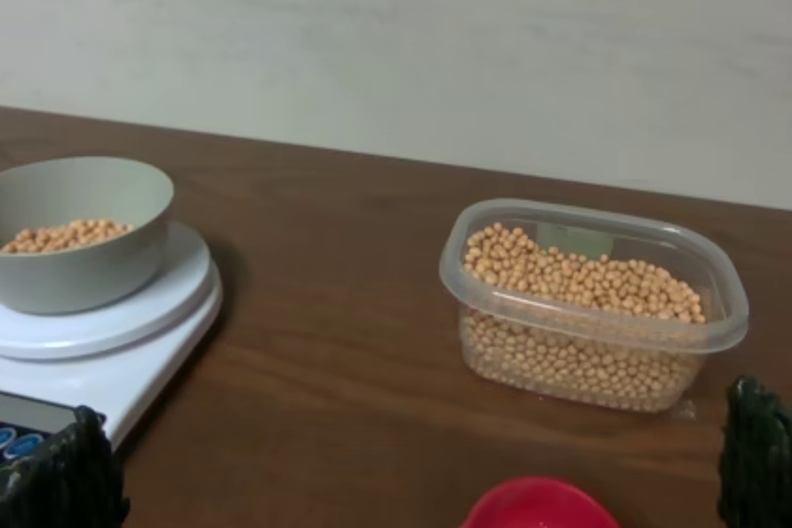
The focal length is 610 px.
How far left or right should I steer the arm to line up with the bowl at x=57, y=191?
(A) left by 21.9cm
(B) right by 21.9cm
A
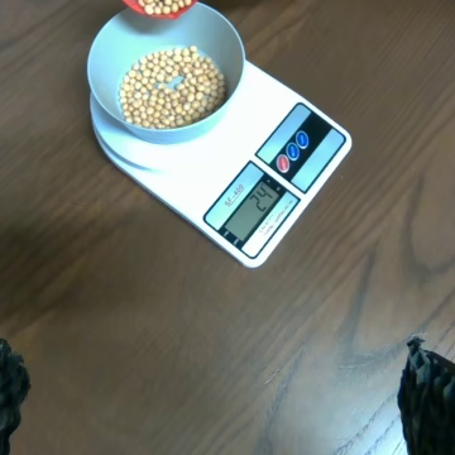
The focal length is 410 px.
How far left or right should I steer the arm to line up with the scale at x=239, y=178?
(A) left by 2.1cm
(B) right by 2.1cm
B
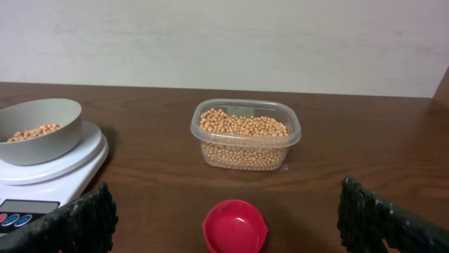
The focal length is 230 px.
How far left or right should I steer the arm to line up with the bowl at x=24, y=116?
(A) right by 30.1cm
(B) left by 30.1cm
B
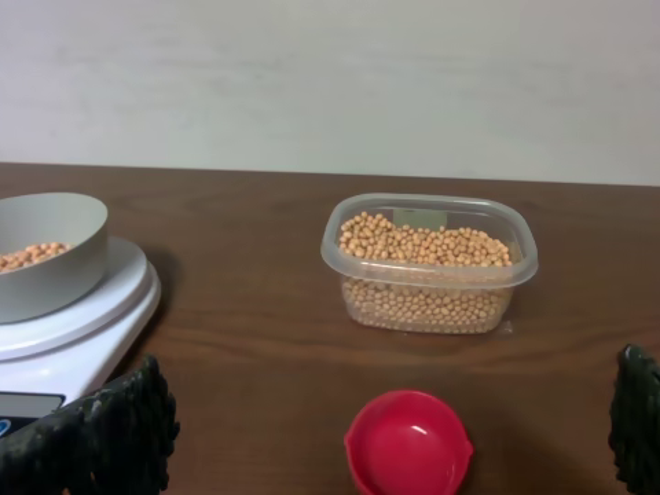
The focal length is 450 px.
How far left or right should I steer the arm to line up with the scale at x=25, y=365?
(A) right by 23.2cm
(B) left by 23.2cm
B
